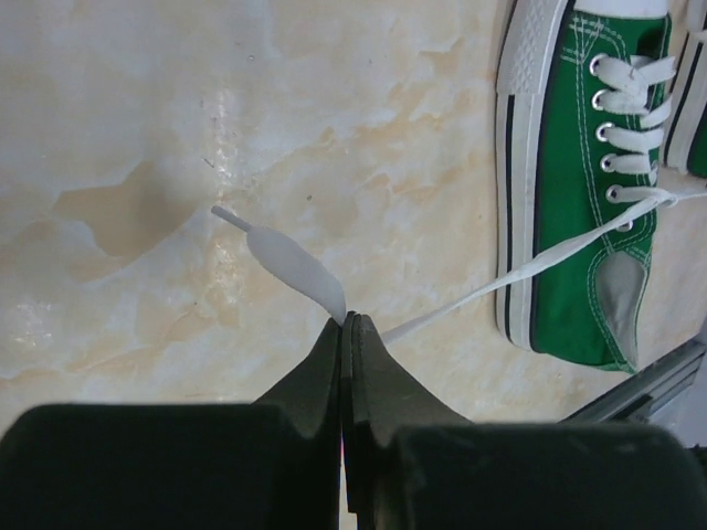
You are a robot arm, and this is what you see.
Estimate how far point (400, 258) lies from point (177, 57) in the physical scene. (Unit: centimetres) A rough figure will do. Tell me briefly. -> Point (177, 57) and point (400, 258) are 14 cm apart.
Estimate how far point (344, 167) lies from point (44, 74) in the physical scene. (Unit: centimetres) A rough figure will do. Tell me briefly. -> Point (44, 74) and point (344, 167) are 11 cm apart.
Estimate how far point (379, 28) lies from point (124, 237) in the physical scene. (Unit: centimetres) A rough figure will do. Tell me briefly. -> Point (124, 237) and point (379, 28) are 12 cm apart.
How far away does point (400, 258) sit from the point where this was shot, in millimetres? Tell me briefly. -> Relative to the camera, point (400, 258) sits at a depth of 243 mm.
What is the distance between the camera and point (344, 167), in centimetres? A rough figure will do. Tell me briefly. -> The z-distance from the camera to point (344, 167) is 20 cm.
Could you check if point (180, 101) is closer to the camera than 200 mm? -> yes
